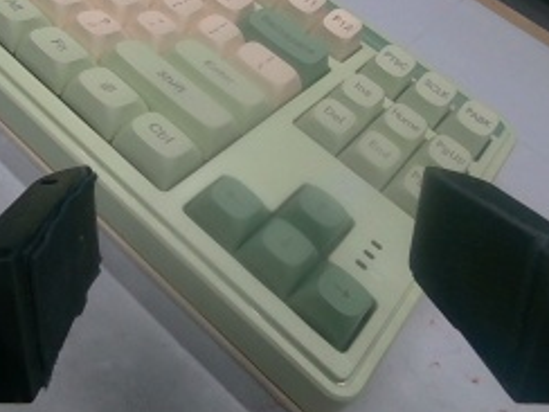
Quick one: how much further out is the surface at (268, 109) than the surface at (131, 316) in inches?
About 1.4 inches.
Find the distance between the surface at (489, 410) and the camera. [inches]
About 6.5 inches.
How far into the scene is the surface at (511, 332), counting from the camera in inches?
About 3.1 inches.
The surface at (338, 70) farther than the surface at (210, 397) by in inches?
About 2.6 inches.
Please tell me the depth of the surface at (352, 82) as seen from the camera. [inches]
About 7.3 inches.
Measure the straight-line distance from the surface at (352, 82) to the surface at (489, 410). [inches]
About 4.7 inches.
